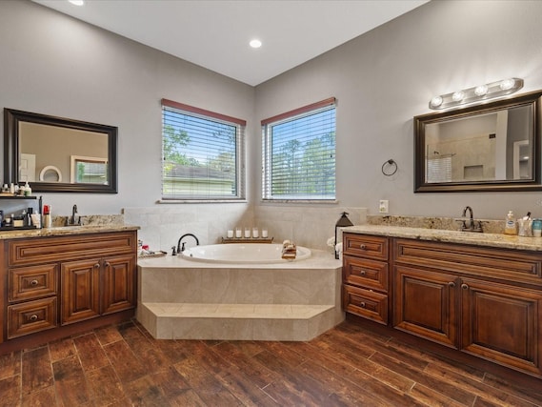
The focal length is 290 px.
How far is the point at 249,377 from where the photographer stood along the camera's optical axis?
5.88 feet

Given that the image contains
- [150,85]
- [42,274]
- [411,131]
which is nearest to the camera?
[42,274]

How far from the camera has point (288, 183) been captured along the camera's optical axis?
391 centimetres

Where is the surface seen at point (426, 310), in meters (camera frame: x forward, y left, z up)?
(2.11, -1.13, -0.78)

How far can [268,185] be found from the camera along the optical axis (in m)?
4.16

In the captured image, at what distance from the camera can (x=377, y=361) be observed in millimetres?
1989

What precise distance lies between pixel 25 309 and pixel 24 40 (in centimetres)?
226

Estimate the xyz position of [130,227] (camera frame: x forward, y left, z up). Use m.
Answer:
(2.61, 1.29, -0.22)

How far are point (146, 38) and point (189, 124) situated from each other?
100 centimetres

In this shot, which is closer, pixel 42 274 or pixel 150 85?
pixel 42 274

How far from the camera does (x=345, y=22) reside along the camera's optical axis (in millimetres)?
2839

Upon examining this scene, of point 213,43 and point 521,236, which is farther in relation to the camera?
point 213,43

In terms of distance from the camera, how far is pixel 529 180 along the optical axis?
211cm

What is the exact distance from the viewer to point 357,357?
80.1 inches

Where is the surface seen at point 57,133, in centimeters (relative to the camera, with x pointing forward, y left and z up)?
(265, 198, 65)

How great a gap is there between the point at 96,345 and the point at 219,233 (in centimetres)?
192

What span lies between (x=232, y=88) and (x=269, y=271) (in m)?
2.74

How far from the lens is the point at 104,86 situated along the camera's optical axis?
292 cm

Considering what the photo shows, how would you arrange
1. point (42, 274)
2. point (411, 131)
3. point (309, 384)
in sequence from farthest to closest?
point (411, 131), point (42, 274), point (309, 384)

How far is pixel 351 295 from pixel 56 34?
11.7ft

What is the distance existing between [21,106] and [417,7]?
3648mm

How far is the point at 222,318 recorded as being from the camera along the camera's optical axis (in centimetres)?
226

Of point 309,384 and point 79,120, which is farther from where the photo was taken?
point 79,120
